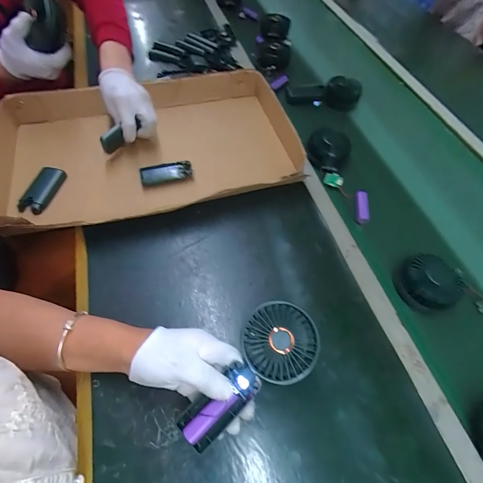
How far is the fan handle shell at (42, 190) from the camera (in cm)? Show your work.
Endpoints: (54, 167), (21, 212)
True size ≈ 9.4 cm
Size in pixels = sqrt((54 - 21)^2 + (212 - 167)^2) = 56 px
Focal length ≈ 290 px
Depth = focal length * true size / size in pixels = 290 * 9.4 / 56 = 48.7 cm
